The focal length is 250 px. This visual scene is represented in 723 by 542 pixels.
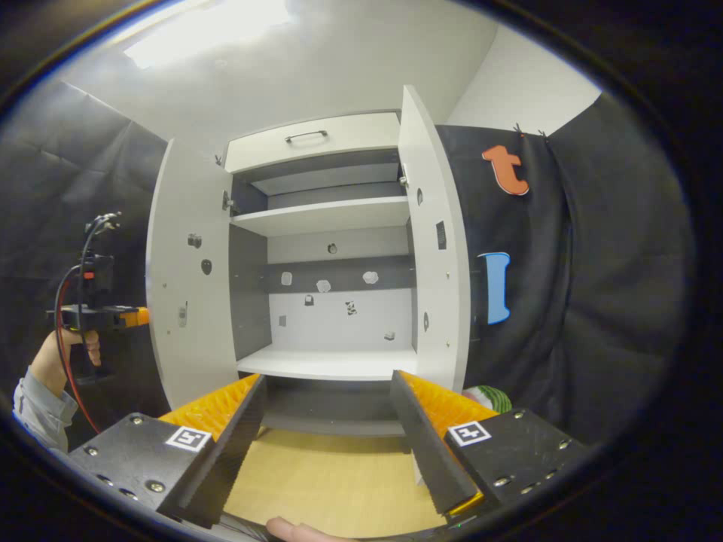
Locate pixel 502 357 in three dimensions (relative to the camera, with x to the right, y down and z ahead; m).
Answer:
(0.630, 0.413, 0.865)

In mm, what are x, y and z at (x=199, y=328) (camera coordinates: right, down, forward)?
(-354, 145, 433)

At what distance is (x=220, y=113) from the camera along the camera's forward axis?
1.627 metres

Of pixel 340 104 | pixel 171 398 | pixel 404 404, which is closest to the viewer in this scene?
pixel 404 404

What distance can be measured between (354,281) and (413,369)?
407 millimetres

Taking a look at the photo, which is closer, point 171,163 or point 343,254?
point 171,163

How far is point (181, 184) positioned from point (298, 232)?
0.477m

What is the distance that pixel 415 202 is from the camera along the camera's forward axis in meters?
0.477

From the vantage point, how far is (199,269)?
456 mm

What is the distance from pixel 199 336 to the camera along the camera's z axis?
0.429 meters

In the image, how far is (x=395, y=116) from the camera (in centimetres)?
56.6

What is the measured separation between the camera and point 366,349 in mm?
816

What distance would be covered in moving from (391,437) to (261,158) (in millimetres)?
1066

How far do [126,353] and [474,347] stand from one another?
4.422ft

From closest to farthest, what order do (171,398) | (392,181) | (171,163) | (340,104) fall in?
(171,398)
(171,163)
(392,181)
(340,104)

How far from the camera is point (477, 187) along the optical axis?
88.8 cm

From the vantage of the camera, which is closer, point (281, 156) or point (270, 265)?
point (281, 156)

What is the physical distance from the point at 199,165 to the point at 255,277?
46.2 centimetres

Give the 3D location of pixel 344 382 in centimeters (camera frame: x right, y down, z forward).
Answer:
(-5.6, 52.4, 90.4)

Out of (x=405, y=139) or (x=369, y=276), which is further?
(x=369, y=276)

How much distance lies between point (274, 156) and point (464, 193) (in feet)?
2.419

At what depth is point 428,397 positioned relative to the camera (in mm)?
120

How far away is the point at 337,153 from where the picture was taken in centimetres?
57.3
